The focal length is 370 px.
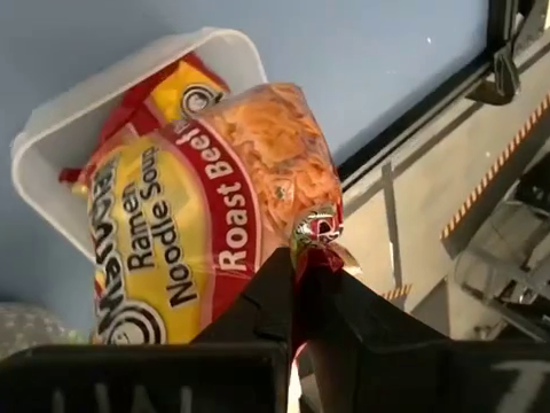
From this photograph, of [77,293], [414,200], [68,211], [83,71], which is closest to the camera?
[68,211]

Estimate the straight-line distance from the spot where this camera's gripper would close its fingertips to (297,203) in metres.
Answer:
0.019

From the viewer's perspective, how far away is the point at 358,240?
1.920 meters

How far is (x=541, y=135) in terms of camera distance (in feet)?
8.846

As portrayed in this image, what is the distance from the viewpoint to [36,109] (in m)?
0.197

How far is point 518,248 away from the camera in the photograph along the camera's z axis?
2.843m

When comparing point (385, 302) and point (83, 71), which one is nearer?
point (385, 302)

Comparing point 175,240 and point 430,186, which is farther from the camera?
point 430,186

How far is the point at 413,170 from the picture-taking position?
6.367 ft

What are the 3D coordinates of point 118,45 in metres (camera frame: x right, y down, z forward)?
(-0.088, -0.091, 0.208)

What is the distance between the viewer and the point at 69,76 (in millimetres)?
201

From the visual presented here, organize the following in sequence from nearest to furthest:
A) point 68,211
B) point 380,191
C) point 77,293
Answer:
point 68,211
point 77,293
point 380,191

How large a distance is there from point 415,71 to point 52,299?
0.368 m

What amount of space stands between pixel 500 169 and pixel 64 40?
9.392ft

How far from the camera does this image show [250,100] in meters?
0.127

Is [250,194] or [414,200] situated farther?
[414,200]

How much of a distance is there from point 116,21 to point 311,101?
0.516ft

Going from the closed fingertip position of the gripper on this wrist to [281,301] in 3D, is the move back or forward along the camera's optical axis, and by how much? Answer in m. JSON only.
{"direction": "back", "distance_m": 0.037}

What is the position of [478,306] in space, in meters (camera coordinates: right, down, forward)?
(1.932, 0.953, 3.580)

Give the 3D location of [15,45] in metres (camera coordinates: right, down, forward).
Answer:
(-0.129, -0.080, 0.181)

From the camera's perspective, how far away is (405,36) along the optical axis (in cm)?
33.7

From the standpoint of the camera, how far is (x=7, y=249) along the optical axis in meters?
0.221

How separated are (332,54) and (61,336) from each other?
0.277m

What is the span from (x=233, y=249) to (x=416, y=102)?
34.2 centimetres

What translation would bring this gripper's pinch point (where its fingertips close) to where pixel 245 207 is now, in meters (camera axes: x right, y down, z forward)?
(-0.017, -0.018, 0.003)

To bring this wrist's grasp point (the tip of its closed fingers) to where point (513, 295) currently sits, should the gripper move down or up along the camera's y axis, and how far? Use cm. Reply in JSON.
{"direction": "down", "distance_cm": 66.4}

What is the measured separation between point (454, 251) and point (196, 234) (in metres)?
2.923
